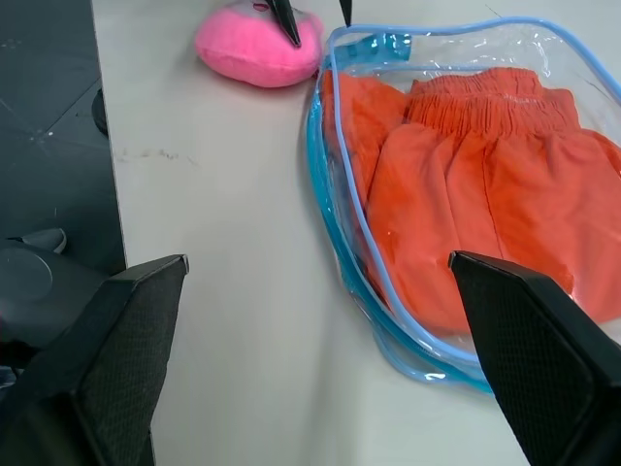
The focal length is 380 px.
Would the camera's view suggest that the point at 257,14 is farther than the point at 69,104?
No

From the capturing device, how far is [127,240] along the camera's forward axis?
0.22 metres

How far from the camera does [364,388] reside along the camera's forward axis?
0.630 ft

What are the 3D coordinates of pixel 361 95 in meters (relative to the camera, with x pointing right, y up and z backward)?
(0.037, 0.091, -0.255)

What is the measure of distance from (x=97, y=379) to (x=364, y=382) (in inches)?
6.27

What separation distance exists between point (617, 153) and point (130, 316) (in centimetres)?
29.7

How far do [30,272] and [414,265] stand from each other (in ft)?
1.18

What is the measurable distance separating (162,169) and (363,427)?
0.19 meters

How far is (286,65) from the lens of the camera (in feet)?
0.86

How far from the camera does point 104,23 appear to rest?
32.8 centimetres

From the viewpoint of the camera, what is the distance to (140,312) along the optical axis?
0.237 feet

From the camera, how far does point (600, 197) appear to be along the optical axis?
225 millimetres

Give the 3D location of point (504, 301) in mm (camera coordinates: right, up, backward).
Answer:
(41, -14, -78)

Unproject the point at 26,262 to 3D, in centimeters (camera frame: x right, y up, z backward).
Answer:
(-26.7, -2.9, -36.3)

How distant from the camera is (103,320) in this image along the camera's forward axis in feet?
0.21

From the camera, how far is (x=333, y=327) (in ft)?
0.68

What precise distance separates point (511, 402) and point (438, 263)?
0.12m

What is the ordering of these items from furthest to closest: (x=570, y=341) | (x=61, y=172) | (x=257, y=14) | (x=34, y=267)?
(x=61, y=172), (x=34, y=267), (x=257, y=14), (x=570, y=341)

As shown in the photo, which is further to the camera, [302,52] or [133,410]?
[302,52]

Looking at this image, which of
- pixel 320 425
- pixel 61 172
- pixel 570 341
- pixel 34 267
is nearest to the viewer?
pixel 570 341

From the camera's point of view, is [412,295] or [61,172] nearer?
[412,295]

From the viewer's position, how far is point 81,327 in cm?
6.2

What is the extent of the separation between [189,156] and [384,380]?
0.18m
